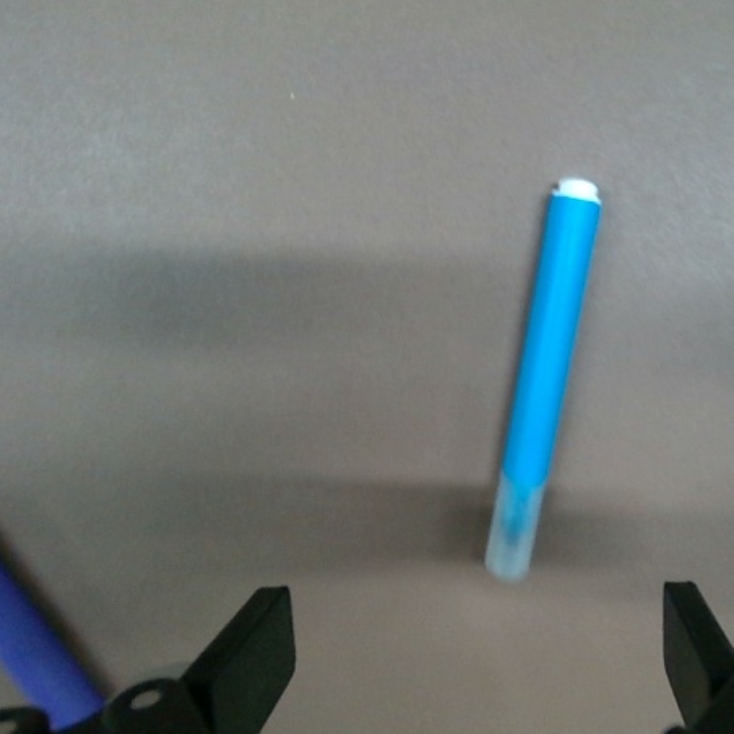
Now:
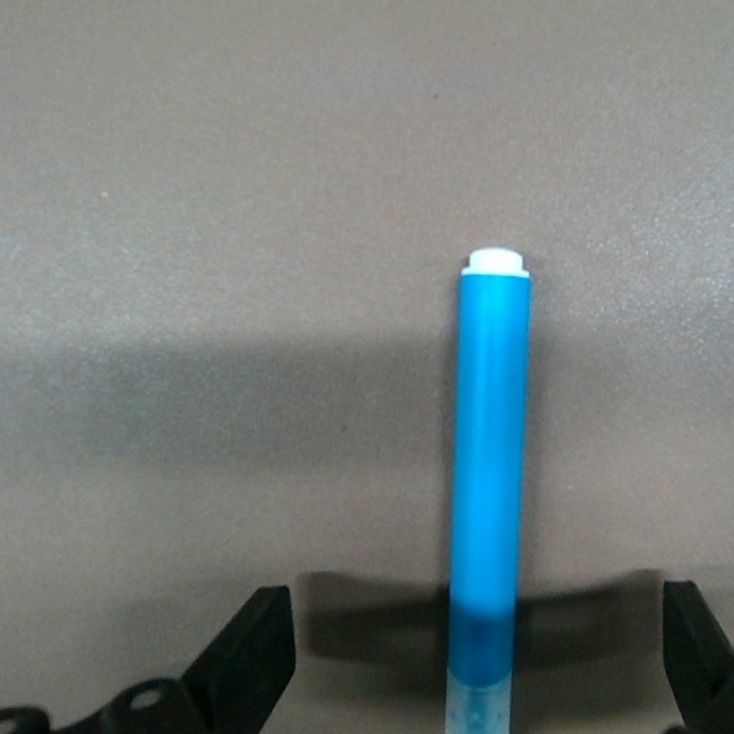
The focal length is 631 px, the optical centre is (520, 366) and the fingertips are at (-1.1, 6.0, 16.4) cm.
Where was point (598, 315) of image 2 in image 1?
[643, 240]
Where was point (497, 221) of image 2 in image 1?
[580, 159]
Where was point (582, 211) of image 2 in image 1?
[642, 161]
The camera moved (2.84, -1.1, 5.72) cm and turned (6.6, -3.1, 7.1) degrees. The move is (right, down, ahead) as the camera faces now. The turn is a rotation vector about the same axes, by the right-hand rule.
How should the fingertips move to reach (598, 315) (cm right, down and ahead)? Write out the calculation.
Match in image 1: (643, 240)
Lens distortion: small
With the camera's turn undone = (643, 240) rotated by (-6.6, 3.1, -7.1) degrees = (664, 297)
Disparity in x = 664 - 598 = 66 px
Pixels from centre = 664 - 520 = 144 px
Depth = (focal length × move right - pixels from centre × move ahead) / disparity = (631 × 2.84 - 144 × 5.72) / 66 = (1792.04 - 823.68) / 66 = 968.36 / 66 = 14.7 cm
Right of the camera = (x - centre x) × depth / focal length = (598 - 520) × 14.7 / 631 = 1.8 cm
Down from the camera = (y - centre y) × depth / focal length = (315 - 366) × 14.7 / 631 = -1.2 cm
From the fingertips = (right, down, depth) - fingertips = (1.8, -1.2, 14.7) - (-1.1, 6.0, 16.4) = (2.9, -7.2, -1.7) cm
Would closing now pinch that exact spot? no
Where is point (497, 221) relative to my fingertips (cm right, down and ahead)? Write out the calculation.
Match in image 1: (580, 159)
Lens distortion: small
With the camera's turn undone = (580, 159) rotated by (-6.6, 3.1, -7.1) degrees = (591, 228)
Disparity in x = 591 - 497 = 94 px
Pixels from centre = 591 - 520 = 71 px
Depth = (focal length × move right - pixels from centre × move ahead) / disparity = (631 × 2.84 - 71 × 5.72) / 94 = (1792.04 - 406.12) / 94 = 1385.92 / 94 = 14.7 cm
Right of the camera = (x - centre x) × depth / focal length = (497 - 520) × 14.7 / 631 = -0.5 cm
Down from the camera = (y - centre y) × depth / focal length = (221 - 366) × 14.7 / 631 = -3.4 cm
From the fingertips = (right, down, depth) - fingertips = (-0.5, -3.4, 14.7) - (-1.1, 6.0, 16.4) = (0.6, -9.4, -1.7) cm
Would closing now pinch that exact spot? no
